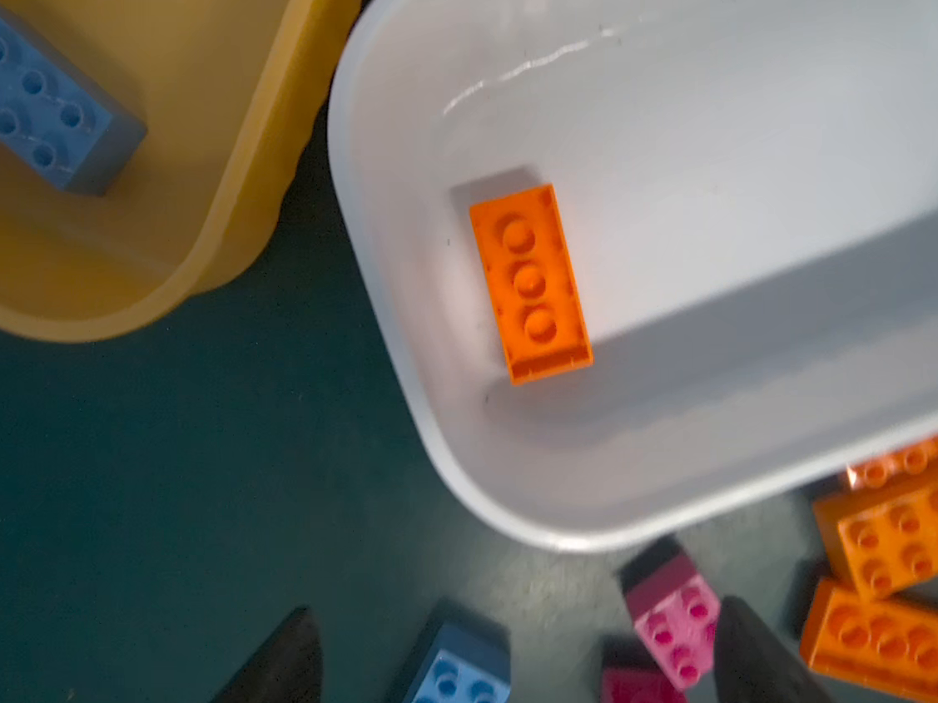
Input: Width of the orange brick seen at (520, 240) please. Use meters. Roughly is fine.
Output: Around 0.03 m across.
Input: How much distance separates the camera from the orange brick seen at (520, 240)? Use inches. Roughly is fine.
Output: Its depth is about 8 in.
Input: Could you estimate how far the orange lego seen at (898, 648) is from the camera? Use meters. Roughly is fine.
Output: 0.22 m.
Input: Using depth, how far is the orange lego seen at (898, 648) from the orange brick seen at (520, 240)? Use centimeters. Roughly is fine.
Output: Best guess: 21 cm.
